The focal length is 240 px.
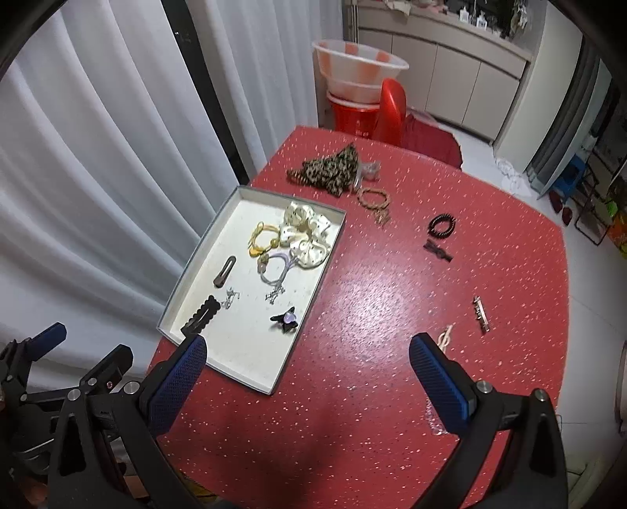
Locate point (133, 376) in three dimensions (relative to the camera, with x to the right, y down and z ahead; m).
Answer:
(-0.449, 0.280, 0.459)

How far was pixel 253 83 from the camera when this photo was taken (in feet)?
1.71

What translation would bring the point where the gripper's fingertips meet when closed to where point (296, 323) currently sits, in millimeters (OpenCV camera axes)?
(-15, 39, 190)

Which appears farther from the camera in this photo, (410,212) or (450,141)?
(450,141)

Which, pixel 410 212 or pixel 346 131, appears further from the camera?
pixel 346 131

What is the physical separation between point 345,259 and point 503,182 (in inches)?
58.95

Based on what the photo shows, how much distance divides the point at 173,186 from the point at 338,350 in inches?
18.41

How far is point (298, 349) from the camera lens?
12.64 inches

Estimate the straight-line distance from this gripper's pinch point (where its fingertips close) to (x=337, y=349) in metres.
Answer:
0.21

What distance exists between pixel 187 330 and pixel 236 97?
567mm

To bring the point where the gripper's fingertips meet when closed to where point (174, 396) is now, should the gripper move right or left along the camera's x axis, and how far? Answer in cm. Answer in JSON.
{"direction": "left", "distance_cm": 5.5}

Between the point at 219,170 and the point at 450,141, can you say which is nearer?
the point at 219,170

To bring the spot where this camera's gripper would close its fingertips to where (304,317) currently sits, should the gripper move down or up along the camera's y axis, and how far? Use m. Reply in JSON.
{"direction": "down", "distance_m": 0.029}

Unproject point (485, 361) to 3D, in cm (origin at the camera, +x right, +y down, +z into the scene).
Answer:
(27.6, 14.5, 27.8)

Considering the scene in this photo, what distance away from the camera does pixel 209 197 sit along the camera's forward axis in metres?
0.59

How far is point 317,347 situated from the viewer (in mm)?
320

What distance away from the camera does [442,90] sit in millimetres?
1060

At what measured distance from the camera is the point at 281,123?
0.76 meters

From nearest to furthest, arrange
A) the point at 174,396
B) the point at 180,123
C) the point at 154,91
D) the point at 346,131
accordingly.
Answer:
the point at 174,396
the point at 154,91
the point at 180,123
the point at 346,131

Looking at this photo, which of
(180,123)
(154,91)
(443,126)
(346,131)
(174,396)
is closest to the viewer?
(174,396)

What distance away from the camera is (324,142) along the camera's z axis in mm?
493

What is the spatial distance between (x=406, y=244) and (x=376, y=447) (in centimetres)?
31.5

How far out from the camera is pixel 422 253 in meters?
0.36

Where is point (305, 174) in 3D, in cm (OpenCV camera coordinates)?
(-0.3, -17.7, 43.3)

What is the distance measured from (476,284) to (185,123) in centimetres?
63.4

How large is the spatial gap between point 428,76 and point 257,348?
1718 millimetres

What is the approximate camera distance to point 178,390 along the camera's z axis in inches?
3.23
